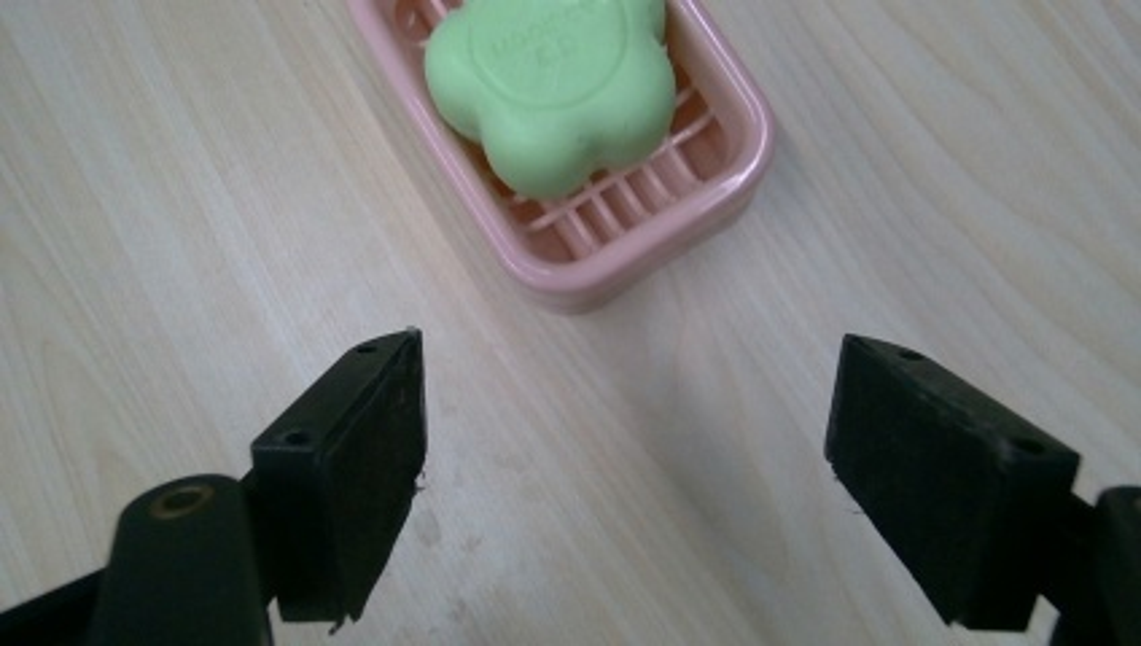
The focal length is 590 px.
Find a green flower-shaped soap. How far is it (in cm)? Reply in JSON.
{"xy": [553, 84], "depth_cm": 14.0}
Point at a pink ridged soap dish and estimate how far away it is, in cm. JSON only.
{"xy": [633, 243], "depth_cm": 15.4}
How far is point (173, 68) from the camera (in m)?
0.206
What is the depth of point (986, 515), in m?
0.065
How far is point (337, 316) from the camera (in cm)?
19.2
